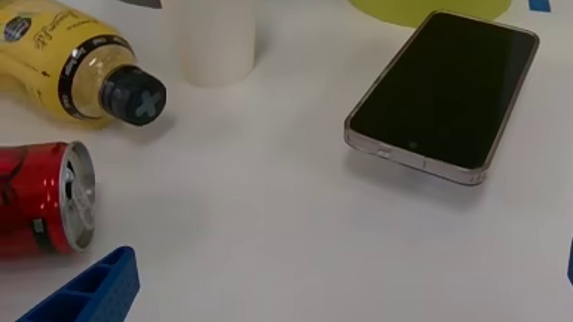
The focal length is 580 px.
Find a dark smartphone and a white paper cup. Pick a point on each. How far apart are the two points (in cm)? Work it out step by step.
Dark smartphone: at (447, 97), depth: about 33.6 cm
White paper cup: at (208, 11), depth: about 36.1 cm
Gap across the image: about 15.3 cm
Depth gap = 36.1 - 33.6 = 2.5 cm
Distance = sqrt(gap across the image^2 + depth gap^2) = sqrt(15.3^2 + 2.5^2) = 15.5 cm
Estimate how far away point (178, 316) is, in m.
0.256
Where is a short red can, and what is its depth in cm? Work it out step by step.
Location: (42, 198)
Opposite edges: (48, 144), (48, 254)
Apparent size = 254 - 144 = 110 px
Real size: about 5.1 cm
Distance from the camera = focal length * real size / apparent size = 580 * 5.1 / 110 = 26.9 cm
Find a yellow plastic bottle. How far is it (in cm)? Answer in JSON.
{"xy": [69, 52], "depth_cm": 33.1}
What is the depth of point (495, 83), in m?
0.348
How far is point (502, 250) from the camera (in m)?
0.293
